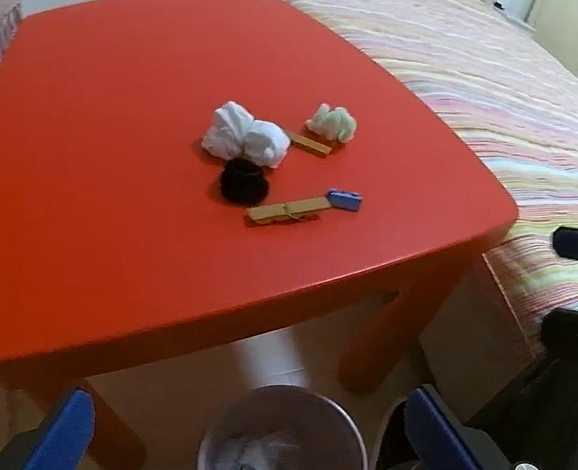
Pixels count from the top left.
Seen from the camera, which is farther off, the pink trash bin near (282, 468) or the wooden clothespin near (287, 211)? the pink trash bin
Can you estimate how far the spot at pixel (111, 140) is from the wooden strip near (310, 144)? In centimetres, please. 17.7 cm
Which is nearer to us in this shot, the striped bed near (523, 111) or the green-white wad near (332, 122)? the green-white wad
How much farther from the camera is the spot at pixel (333, 455) than the white crumpled tissue near (244, 135)? In centimetres, please. 17.3 cm
Tell me if the red table near (132, 187) is beyond 40 cm from the camera. no
